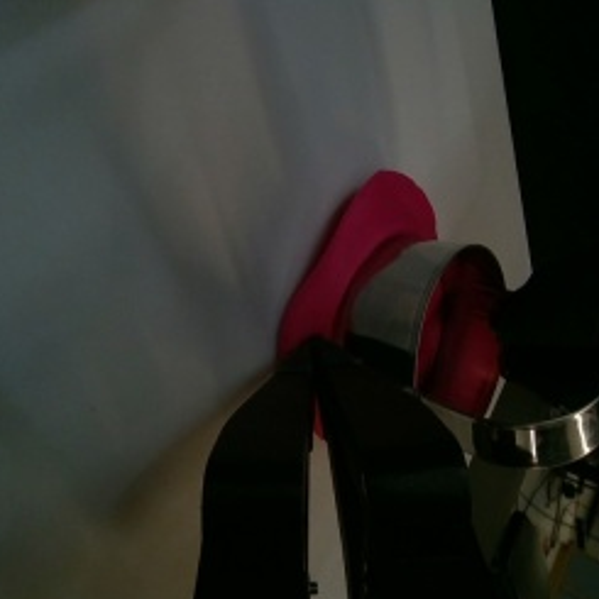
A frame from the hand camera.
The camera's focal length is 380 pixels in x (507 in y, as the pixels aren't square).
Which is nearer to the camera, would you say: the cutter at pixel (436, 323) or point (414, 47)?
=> the cutter at pixel (436, 323)
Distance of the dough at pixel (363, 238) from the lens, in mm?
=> roughly 155 millimeters
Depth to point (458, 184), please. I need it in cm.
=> roughly 23 centimeters
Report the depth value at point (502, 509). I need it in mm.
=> roughly 340 millimeters
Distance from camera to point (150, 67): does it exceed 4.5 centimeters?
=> yes
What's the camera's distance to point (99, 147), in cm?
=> roughly 11 centimeters
